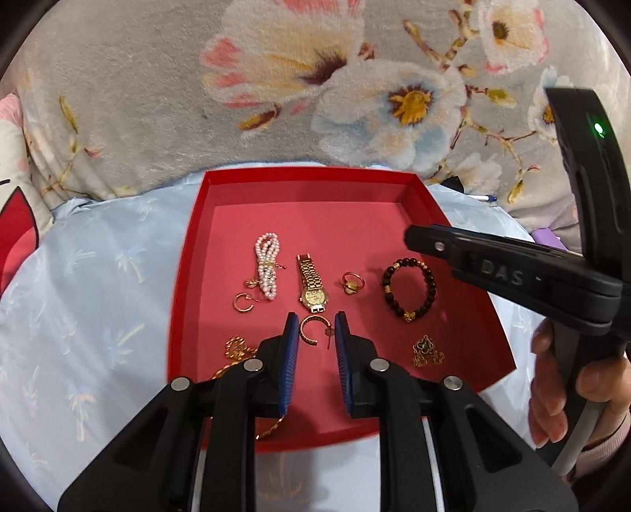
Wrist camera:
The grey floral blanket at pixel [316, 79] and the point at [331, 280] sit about 9.0 inches from each other.
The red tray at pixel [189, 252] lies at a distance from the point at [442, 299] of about 9.2 inches.
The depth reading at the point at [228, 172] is 9.0 inches.
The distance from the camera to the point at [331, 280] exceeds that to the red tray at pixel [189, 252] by 1.8 inches.
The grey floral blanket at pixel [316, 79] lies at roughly 9.0 inches from the camera.
